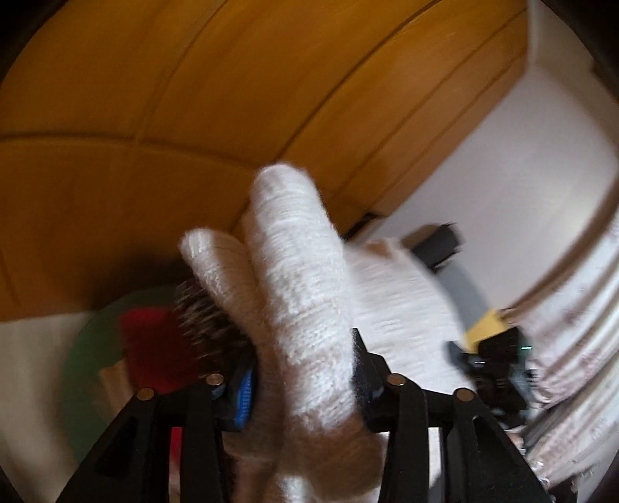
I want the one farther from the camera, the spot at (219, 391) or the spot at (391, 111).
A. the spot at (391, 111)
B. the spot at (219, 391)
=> A
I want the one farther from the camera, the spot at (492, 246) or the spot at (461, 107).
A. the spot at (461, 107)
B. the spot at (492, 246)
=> B
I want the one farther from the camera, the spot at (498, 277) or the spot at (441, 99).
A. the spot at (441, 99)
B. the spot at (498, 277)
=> B
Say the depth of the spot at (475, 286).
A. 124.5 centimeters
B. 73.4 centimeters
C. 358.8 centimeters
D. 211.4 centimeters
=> A
